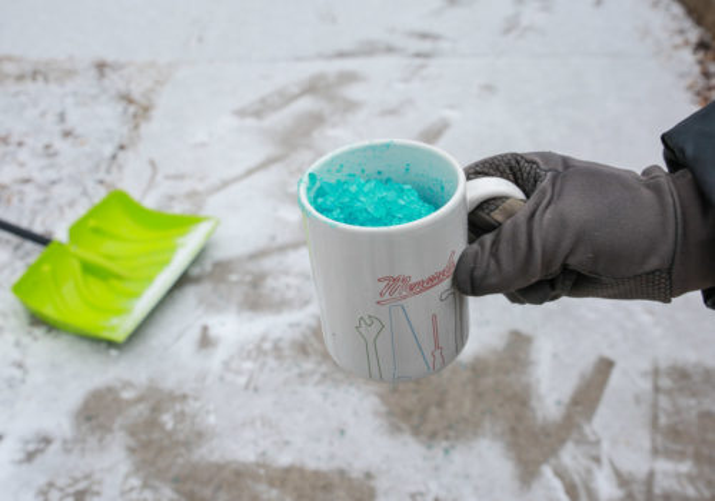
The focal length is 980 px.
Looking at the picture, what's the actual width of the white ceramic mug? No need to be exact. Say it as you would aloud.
Seven centimetres
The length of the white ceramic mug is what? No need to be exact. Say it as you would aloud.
Twelve centimetres
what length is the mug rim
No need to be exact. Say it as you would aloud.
Eight centimetres
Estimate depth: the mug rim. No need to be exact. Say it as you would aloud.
Forty-five centimetres
